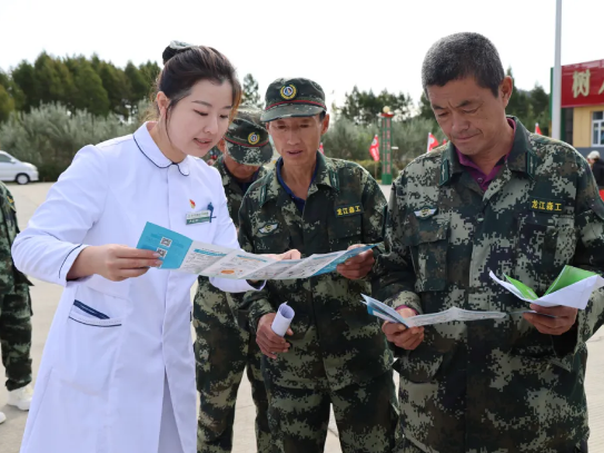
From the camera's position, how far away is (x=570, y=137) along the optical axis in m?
31.5

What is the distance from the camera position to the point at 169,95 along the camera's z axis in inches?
72.0

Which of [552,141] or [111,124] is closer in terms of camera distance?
[552,141]

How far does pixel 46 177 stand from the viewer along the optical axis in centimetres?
3023

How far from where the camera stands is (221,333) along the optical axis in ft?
10.1

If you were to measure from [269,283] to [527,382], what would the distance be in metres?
1.13

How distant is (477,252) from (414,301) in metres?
0.25

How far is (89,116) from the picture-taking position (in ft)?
108

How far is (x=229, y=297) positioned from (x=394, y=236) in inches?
37.0

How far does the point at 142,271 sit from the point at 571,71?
32.4 metres

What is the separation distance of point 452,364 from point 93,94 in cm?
4765

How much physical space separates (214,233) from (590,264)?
119cm

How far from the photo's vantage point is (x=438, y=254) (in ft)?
6.00

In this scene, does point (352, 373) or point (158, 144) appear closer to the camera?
point (158, 144)

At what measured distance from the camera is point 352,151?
3205cm

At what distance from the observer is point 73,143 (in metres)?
31.9

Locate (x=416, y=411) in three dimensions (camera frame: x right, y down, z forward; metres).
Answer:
(0.36, 0.58, 1.89)

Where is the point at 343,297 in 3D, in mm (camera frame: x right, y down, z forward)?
(168, 291, 2451)

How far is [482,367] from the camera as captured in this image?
1.76m

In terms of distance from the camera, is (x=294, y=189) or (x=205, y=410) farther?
(x=205, y=410)

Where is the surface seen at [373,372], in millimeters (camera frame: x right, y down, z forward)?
(290, 594, 2445)

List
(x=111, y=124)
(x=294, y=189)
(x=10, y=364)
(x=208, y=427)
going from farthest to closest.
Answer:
(x=111, y=124) > (x=10, y=364) > (x=208, y=427) > (x=294, y=189)

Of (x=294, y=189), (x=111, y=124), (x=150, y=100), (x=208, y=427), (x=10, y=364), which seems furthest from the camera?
(x=111, y=124)
